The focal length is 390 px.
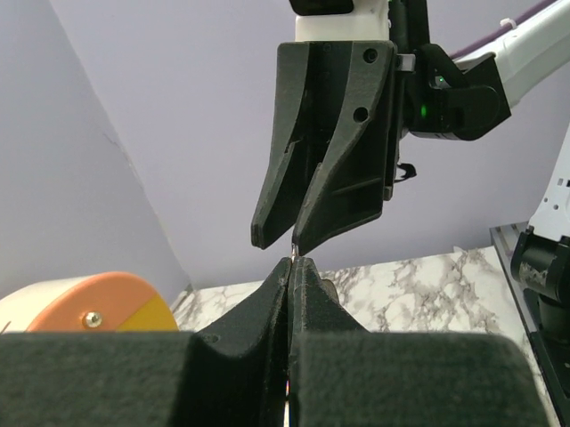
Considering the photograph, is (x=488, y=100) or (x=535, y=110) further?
(x=535, y=110)

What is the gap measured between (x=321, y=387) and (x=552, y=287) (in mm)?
487

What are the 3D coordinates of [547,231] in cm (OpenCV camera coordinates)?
(30.5, 2.1, 42.4)

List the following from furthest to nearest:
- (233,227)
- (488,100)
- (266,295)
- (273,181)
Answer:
(233,227) > (488,100) > (273,181) > (266,295)

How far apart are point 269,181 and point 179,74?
690 millimetres

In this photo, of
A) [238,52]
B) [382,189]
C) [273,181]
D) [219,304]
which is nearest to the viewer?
[273,181]

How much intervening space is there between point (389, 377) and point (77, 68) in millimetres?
973

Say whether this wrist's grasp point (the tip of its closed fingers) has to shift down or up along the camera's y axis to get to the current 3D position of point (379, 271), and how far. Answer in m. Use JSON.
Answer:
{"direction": "down", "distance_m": 0.098}

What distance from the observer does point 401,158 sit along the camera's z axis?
2.443 ft

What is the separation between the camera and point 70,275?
73.2 centimetres

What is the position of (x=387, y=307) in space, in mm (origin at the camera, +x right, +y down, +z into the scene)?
(180, 164, 658)

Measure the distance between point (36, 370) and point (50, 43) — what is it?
0.942 m

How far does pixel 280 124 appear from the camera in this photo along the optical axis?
0.219m

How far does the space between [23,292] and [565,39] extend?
2.399ft

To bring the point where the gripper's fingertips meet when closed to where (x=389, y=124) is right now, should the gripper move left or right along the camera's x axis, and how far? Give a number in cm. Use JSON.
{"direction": "right", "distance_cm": 5.7}

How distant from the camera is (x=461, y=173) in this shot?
2.374ft

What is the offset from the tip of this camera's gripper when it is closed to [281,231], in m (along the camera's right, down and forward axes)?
(-0.005, -0.010, 0.061)

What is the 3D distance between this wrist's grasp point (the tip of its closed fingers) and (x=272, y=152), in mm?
85

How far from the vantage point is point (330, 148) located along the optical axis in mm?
200

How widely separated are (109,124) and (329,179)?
2.734 ft

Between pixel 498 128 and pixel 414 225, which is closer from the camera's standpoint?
pixel 498 128

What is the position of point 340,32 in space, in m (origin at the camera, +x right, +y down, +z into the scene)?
(0.033, -0.105, 0.222)

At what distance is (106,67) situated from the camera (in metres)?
0.842

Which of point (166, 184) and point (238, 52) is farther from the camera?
point (166, 184)

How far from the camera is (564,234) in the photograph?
406 millimetres

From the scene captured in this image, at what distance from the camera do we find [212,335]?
0.074 meters

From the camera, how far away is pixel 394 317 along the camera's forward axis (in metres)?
0.628
